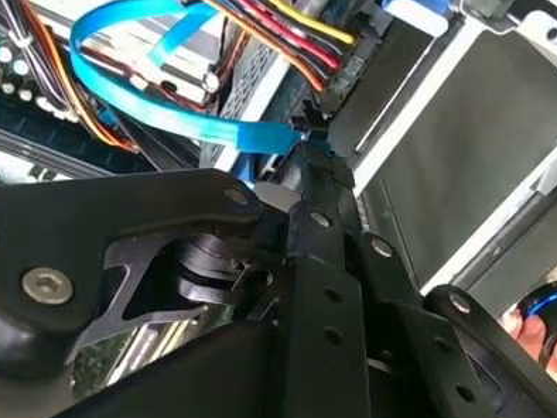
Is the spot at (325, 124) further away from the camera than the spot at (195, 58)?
No.

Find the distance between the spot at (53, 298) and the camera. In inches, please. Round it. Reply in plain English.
The spot at (53, 298) lies at roughly 3 inches from the camera.

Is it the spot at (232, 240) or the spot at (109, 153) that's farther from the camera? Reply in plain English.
For the spot at (232, 240) versus the spot at (109, 153), the deeper object is the spot at (109, 153).

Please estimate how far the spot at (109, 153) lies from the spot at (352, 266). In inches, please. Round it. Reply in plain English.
A string stretched from the spot at (109, 153) to the spot at (352, 266) would measure 9 inches.

